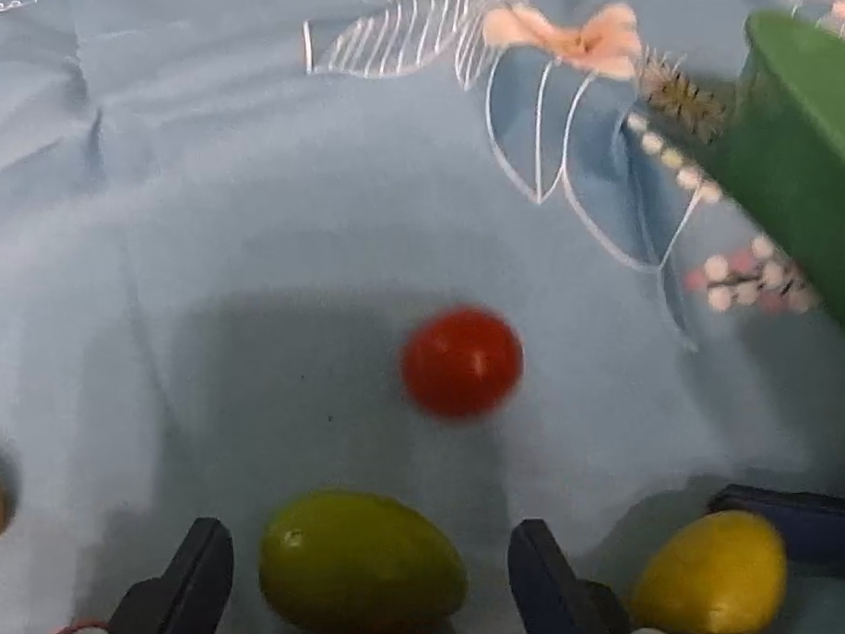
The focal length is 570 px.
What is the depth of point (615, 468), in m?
0.147
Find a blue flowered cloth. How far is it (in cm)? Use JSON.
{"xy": [129, 156], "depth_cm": 17.4}
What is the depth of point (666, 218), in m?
0.165
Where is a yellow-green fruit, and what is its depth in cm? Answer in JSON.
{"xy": [719, 577], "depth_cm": 9.9}
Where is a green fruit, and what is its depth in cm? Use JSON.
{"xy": [350, 565], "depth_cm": 10.7}
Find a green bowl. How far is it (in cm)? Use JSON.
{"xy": [841, 161], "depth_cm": 10.9}
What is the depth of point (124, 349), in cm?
15.6
